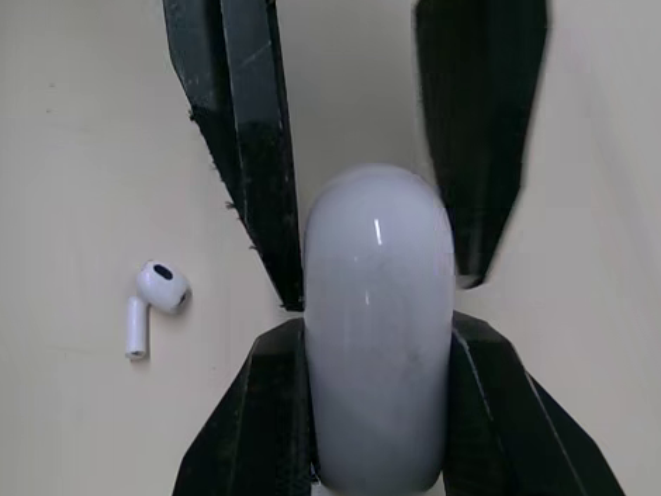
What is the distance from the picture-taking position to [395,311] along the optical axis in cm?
7.1

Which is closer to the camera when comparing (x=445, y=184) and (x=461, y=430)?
(x=461, y=430)

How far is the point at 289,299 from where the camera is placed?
8.3 centimetres

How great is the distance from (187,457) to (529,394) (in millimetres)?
42

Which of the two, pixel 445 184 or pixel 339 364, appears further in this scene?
pixel 445 184

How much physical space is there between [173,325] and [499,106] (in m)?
0.13

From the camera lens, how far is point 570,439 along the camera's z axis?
63 mm

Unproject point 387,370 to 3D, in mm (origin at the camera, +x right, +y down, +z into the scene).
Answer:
(7, 16, 71)

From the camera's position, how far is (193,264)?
0.593ft

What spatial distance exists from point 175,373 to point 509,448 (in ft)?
0.42

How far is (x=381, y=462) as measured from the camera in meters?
0.07

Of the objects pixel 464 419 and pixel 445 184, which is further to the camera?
pixel 445 184

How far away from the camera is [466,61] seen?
8.5 cm

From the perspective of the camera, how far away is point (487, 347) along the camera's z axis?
0.247ft

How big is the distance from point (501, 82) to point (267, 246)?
0.04 m

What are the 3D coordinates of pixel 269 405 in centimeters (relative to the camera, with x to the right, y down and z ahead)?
(-0.8, 1.9, 6.7)

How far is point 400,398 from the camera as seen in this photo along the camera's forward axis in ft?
0.23

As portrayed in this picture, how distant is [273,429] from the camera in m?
0.06

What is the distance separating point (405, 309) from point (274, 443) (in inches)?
0.92

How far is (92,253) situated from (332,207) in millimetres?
127

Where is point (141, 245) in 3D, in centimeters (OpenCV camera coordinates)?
(-6.2, -0.1, 18.0)
